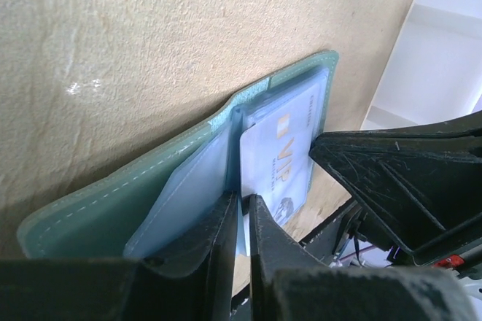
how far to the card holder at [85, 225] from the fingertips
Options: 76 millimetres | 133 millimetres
76 millimetres
